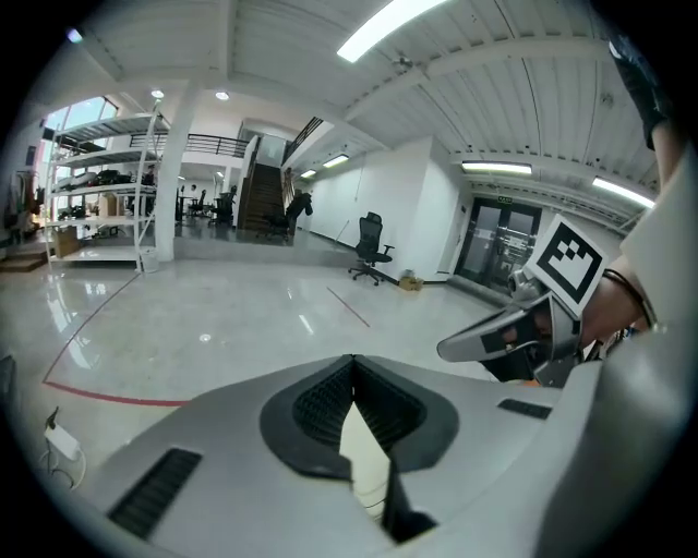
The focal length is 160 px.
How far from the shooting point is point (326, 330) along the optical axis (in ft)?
4.140

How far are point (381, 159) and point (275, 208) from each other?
3560mm

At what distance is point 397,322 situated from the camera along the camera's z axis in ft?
5.364

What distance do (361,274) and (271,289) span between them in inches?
59.34

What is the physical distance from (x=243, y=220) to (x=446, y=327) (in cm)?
451.2

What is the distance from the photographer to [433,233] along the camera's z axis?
9.852 feet

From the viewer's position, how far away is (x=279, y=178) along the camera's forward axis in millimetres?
5486

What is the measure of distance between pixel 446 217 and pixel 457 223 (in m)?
0.694

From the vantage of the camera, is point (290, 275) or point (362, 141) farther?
point (362, 141)

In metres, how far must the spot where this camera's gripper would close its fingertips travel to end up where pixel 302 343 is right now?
1.078

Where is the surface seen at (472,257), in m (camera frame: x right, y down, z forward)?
(3.359, -0.560, 3.873)

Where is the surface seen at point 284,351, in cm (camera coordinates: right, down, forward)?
(-41.2, 46.3, 94.7)

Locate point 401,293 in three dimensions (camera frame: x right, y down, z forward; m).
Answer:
(0.832, 0.248, 2.548)

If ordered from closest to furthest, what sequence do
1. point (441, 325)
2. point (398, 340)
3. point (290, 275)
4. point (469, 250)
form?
point (398, 340), point (441, 325), point (290, 275), point (469, 250)

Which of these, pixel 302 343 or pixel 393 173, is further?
pixel 393 173

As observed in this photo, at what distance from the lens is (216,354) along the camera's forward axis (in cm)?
74.6

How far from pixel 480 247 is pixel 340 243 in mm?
3783

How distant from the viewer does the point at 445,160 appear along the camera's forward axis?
8.150 ft

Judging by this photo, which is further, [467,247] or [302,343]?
[467,247]

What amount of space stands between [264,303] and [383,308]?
1.262 meters

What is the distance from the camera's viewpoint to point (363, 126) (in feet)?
7.577

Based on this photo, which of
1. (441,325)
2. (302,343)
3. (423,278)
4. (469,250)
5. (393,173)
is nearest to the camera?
(302,343)

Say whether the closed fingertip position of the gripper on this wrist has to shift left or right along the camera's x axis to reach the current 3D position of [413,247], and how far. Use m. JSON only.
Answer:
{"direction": "right", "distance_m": 1.149}

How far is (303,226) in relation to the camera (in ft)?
21.321

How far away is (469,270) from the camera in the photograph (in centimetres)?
395.7

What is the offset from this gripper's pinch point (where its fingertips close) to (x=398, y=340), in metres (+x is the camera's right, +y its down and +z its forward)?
(0.411, 0.482, 1.220)

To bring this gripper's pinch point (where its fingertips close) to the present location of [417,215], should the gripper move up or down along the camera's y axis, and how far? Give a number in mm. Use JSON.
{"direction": "up", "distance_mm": 1124}
